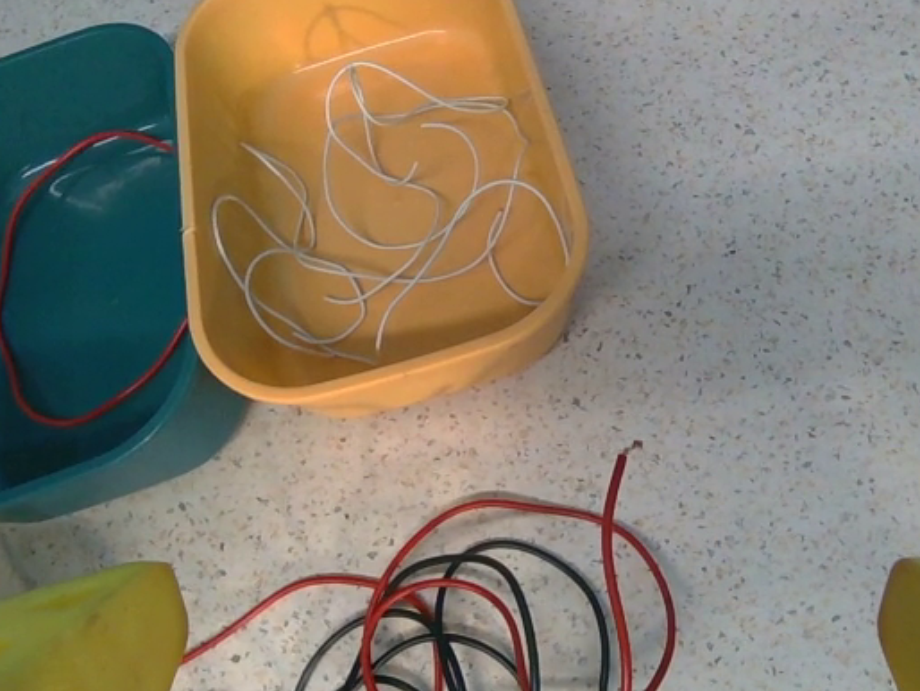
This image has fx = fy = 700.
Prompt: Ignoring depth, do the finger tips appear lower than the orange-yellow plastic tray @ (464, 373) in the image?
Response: Yes

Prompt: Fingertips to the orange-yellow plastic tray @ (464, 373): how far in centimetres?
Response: Approx. 19.2 centimeters

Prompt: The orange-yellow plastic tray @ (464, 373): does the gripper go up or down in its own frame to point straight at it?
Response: Down

